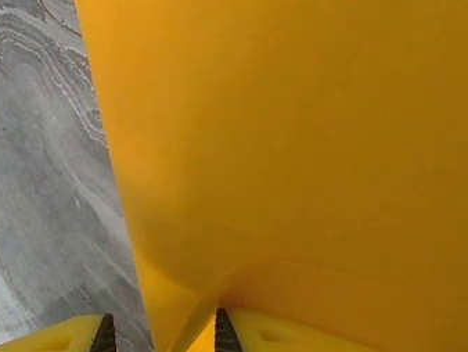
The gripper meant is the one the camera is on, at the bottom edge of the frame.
- Specify the displacement of the fingertips to the paper at pixel (338, 47), resolved along the gripper's left-right, up-down and forward-back axes.
- The move that takes the tool tip to the paper at pixel (338, 47), in its own frame, is 20 mm to the right, 54 mm up and 8 mm back.
